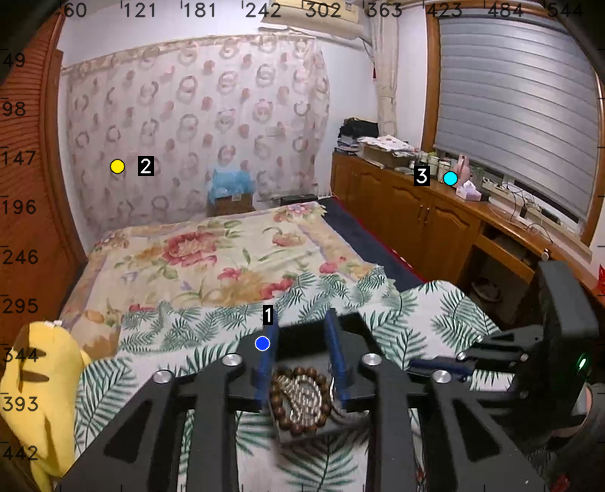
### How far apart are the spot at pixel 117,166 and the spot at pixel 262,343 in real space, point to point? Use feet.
About 6.7 ft

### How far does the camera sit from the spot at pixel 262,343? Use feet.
About 0.3 ft

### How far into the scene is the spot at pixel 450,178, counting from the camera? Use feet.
About 4.4 ft

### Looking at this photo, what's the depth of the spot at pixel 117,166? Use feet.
About 4.3 ft

